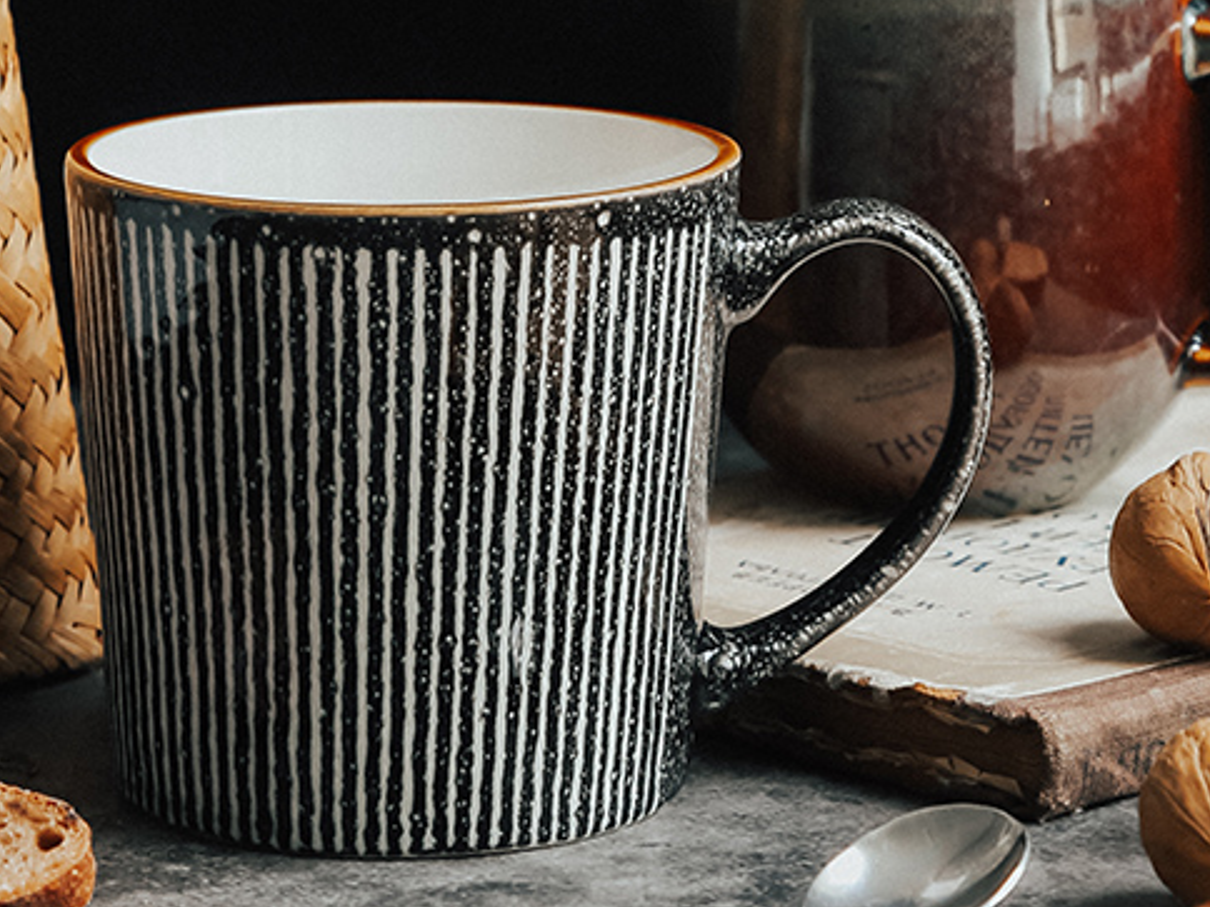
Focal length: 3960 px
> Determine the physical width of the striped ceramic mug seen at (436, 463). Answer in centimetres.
Roughly 12.9 centimetres.
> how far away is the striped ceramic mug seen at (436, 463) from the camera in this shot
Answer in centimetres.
Approximately 54.4 centimetres.
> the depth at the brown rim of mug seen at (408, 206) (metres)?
It's 0.542 metres away.
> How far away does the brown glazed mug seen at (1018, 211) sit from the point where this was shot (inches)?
The camera is 25.0 inches from the brown glazed mug seen at (1018, 211).
